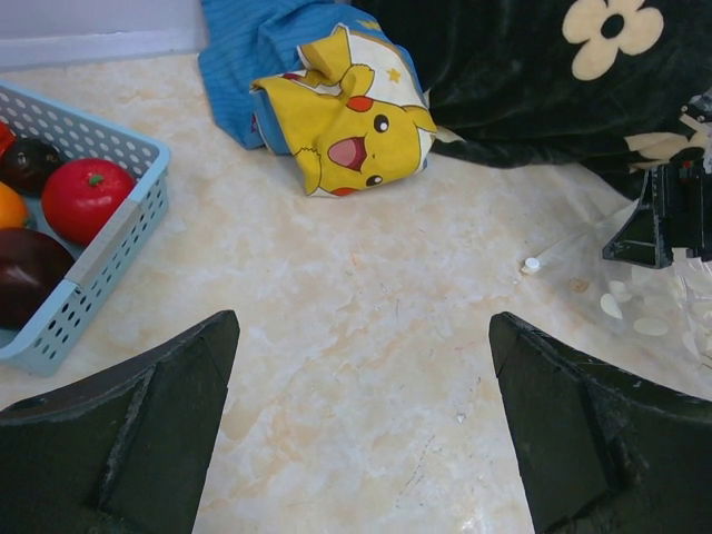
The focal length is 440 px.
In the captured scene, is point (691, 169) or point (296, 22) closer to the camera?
point (691, 169)

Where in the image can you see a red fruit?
(83,195)

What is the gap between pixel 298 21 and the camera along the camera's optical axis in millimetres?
496

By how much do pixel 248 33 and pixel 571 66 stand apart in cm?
37.1

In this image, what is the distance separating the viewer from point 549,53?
47.5cm

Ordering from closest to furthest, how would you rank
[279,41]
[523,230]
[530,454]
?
1. [530,454]
2. [279,41]
3. [523,230]

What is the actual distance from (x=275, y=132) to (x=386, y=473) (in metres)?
0.35

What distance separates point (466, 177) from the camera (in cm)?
55.3

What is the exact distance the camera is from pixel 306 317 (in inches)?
16.39

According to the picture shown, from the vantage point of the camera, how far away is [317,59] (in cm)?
44.5

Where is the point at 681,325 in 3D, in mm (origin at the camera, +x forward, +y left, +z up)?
(512, -381, -69)

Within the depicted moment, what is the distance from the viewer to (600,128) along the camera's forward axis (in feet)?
1.71

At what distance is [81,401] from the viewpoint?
0.08 meters

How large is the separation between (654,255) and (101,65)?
65.1 cm

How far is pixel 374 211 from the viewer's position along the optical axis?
1.623 feet

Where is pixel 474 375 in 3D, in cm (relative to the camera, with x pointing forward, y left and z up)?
(42.5, -11.0, -10.5)

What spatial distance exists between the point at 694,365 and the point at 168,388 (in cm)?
58.0

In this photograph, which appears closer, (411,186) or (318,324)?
(318,324)

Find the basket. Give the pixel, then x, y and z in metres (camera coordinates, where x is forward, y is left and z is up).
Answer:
(111, 250), at (0.334, 0.193, 0.013)
